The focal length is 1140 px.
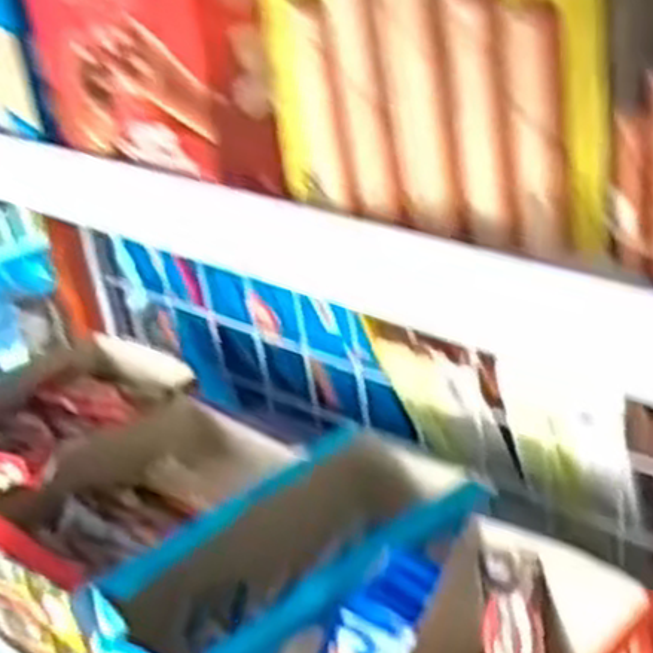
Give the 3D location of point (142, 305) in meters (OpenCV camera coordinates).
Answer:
(-0.179, -0.018, 1.160)

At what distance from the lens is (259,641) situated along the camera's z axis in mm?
648

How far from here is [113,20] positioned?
427 millimetres

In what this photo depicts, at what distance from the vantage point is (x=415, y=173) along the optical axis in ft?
1.21

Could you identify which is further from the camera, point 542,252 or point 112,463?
point 112,463

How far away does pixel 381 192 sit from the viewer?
37.8cm

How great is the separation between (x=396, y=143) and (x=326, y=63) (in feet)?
0.10

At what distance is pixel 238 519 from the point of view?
30.30 inches

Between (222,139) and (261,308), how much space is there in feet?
1.78

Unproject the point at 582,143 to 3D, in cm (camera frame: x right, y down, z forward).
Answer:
(7.8, -5.5, 34.3)

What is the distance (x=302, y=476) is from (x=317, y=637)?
0.16 meters

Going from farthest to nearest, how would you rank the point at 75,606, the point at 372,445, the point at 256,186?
the point at 372,445
the point at 75,606
the point at 256,186

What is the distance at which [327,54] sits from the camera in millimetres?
362

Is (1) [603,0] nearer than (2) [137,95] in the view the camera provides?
Yes

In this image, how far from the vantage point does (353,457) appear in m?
0.82

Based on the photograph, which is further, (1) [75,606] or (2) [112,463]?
(2) [112,463]

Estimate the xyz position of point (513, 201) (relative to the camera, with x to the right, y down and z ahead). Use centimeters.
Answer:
(5.9, -3.9, 35.9)

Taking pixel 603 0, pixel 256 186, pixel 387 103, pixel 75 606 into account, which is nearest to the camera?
pixel 603 0

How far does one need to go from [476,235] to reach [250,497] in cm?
44.3

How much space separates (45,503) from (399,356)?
27.8 cm

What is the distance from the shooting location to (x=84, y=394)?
1014 millimetres

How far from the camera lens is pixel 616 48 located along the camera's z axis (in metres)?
0.33

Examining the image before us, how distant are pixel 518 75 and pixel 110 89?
0.17 meters
